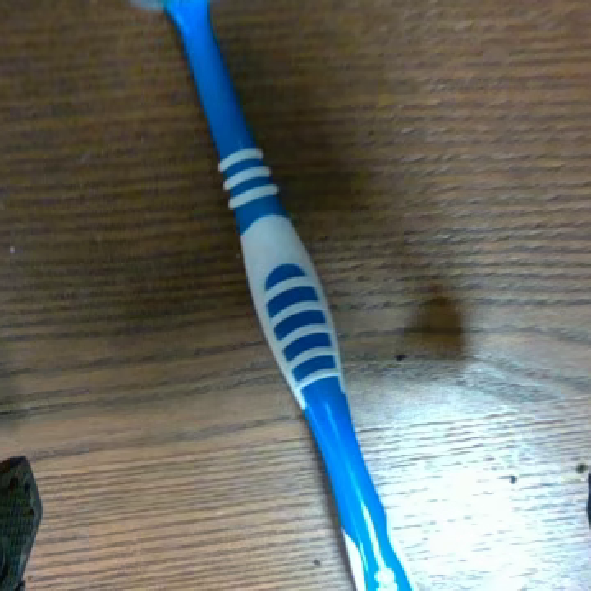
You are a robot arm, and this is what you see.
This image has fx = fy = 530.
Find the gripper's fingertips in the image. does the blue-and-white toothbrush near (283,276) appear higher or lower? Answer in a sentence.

The blue-and-white toothbrush near (283,276) is higher in the image.

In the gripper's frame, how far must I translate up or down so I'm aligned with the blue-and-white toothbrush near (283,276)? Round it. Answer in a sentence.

The TCP, moving up or down in gripper coordinates to center on the blue-and-white toothbrush near (283,276), needs to go 3 cm up.

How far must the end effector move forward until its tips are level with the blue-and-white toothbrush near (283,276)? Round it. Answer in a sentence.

The forward distance from the fingertips along the approach axis to the blue-and-white toothbrush near (283,276) is 2 cm.

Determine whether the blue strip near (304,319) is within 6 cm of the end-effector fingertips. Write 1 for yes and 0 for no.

1

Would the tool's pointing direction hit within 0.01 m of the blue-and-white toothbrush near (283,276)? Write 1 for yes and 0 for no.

0

